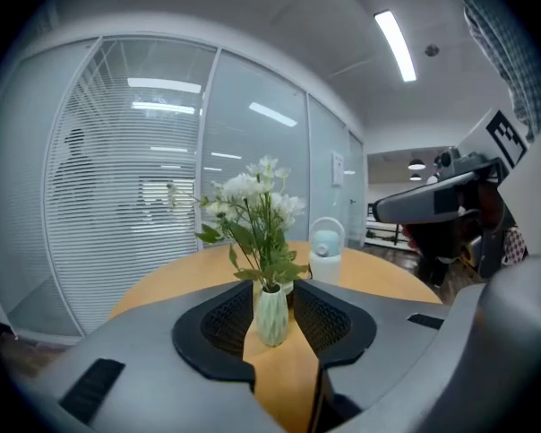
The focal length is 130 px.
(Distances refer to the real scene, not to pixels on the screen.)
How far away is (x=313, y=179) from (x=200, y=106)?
48.42 inches

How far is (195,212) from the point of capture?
2.561ft

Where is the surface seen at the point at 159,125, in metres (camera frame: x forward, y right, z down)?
(0.582, -0.662, -0.537)

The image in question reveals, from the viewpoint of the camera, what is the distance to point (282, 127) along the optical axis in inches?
43.78

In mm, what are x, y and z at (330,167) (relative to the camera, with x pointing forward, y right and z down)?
(1627, 793, -647)

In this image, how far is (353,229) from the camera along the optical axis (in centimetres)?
227.5

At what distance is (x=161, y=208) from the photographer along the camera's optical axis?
663mm

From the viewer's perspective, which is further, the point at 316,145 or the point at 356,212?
the point at 356,212

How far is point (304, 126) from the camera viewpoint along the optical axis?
128.3 centimetres

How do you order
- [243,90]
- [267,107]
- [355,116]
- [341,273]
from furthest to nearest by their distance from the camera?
[355,116], [267,107], [243,90], [341,273]

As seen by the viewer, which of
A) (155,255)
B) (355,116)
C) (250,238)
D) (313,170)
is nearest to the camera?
(250,238)

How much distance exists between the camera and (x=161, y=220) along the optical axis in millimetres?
669

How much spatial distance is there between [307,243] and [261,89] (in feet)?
4.422

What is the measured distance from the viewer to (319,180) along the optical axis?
1487 mm

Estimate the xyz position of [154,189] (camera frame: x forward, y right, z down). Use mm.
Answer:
(628, -662, -151)

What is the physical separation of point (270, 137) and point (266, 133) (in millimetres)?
54

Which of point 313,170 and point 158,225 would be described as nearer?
point 158,225

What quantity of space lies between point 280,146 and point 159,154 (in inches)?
36.51

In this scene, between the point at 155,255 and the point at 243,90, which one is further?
the point at 243,90

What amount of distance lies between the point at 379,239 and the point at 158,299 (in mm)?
3724

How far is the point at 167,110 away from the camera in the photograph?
587mm

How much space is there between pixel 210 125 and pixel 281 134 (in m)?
0.628

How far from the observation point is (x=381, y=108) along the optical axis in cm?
201.5
